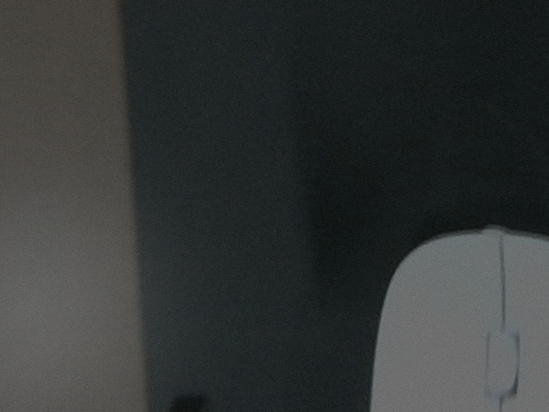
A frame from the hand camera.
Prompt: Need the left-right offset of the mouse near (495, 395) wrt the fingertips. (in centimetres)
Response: right by 1.3 centimeters

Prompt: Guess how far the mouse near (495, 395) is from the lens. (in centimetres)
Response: 16.6 centimeters

